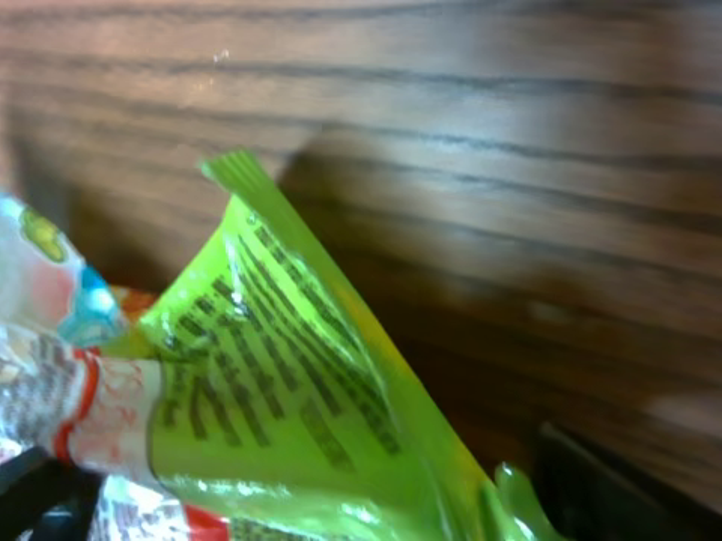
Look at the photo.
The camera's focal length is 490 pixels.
**Check which of point (x=587, y=139) and point (x=217, y=200) is farther from the camera. Return JSON.**
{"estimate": "point (x=217, y=200)"}

**Check which of point (x=196, y=317) and point (x=653, y=30) is farther from the camera. Return JSON.**
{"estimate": "point (x=196, y=317)"}

**i need the depth for point (x=115, y=441)
Measure in centimetres. Round it. Return JSON.**
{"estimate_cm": 8}

**Measure point (x=352, y=501) to point (x=115, y=441), straight line. Measure in centimetres. Round it. Return JSON.**
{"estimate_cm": 4}

**Check whether the distance from the camera to point (x=352, y=501) is below 3.6 centimetres. Return JSON.**
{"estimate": false}

